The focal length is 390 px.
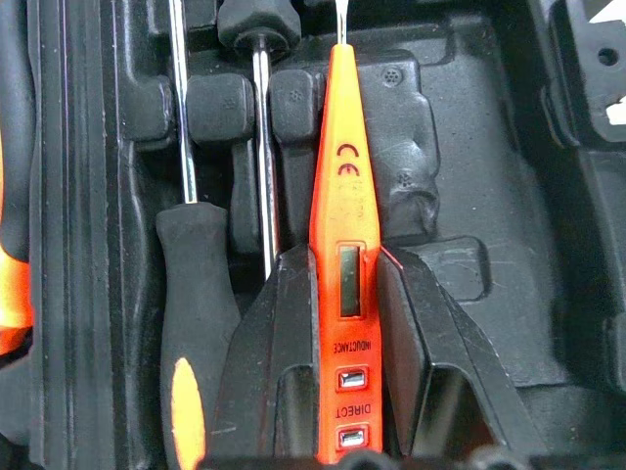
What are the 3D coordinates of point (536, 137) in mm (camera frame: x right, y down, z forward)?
(65, -29, 109)

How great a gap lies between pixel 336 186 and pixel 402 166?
0.066ft

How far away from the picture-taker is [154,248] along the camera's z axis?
0.106m

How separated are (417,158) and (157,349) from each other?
8.6cm

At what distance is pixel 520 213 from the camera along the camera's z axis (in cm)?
11.3

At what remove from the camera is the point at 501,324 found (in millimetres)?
110

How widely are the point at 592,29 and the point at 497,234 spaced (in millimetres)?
58

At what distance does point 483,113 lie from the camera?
0.116 metres

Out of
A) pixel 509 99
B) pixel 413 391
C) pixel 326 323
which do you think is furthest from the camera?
pixel 509 99

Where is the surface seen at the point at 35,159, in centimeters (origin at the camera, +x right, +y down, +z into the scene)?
(-7.2, -2.0, 10.0)

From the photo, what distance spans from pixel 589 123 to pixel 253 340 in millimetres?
98

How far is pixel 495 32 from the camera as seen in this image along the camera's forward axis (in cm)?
11.7

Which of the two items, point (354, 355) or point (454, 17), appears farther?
point (454, 17)

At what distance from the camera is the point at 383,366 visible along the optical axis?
9.2cm

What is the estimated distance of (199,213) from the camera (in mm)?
103

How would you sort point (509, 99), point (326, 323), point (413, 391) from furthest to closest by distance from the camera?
point (509, 99), point (326, 323), point (413, 391)

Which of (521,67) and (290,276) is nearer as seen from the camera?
(290,276)

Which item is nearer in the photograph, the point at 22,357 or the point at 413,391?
the point at 413,391

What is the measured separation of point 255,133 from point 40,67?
0.061m

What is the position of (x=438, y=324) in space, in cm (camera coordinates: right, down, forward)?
(2.3, 1.6, 6.8)

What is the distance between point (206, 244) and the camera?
0.102 metres

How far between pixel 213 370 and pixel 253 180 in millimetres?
51

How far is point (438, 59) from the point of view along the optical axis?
4.70 inches
